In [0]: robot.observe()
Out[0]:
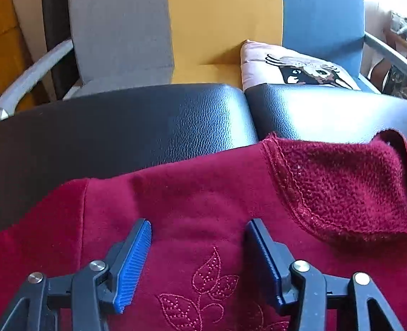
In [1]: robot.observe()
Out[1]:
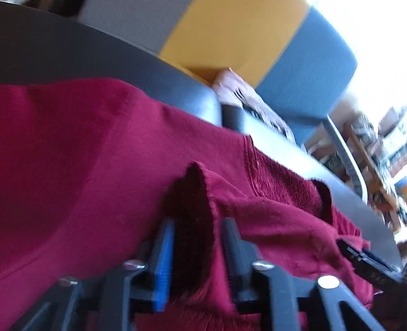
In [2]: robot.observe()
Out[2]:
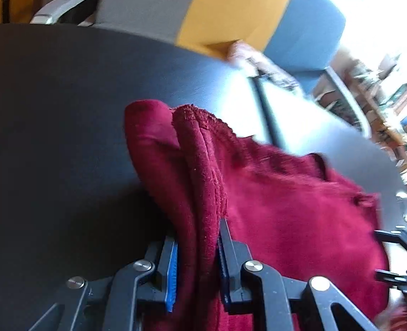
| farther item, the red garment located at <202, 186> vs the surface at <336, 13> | the surface at <336, 13> |
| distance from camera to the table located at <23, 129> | 187 millimetres |
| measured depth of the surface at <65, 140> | 205 millimetres |
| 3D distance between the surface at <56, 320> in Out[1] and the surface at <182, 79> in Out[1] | 280 millimetres |
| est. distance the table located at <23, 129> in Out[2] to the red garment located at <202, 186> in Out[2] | 225 millimetres |
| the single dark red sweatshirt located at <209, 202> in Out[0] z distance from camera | 121 millimetres |
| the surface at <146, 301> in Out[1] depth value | 61 millimetres |
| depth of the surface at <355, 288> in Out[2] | 198 millimetres |
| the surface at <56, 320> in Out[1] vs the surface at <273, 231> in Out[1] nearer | the surface at <56, 320> in Out[1] |
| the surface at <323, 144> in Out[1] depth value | 1354 millimetres |
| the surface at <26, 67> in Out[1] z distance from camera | 142 millimetres |
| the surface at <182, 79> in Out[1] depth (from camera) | 272 millimetres |
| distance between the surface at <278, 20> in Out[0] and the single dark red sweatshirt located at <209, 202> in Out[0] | 719 millimetres |
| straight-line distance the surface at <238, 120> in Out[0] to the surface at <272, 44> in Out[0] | 598 millimetres |
